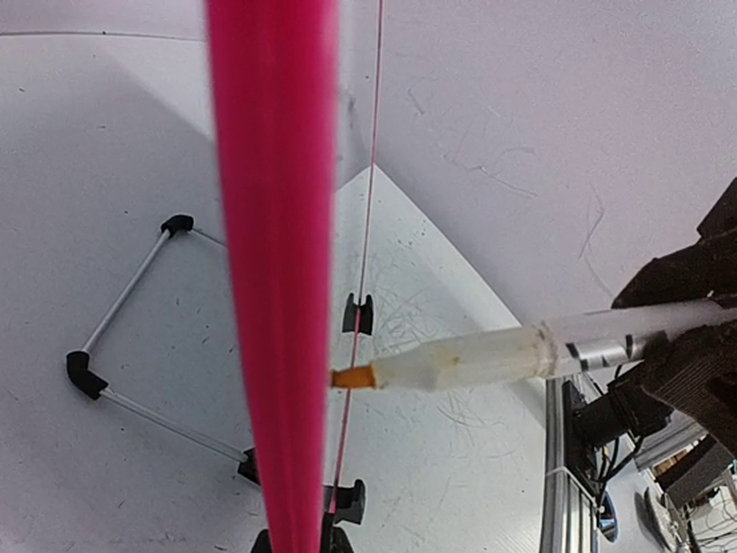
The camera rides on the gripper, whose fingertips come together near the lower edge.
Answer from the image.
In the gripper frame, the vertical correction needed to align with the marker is 53 millimetres up.
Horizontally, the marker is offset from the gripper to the right.
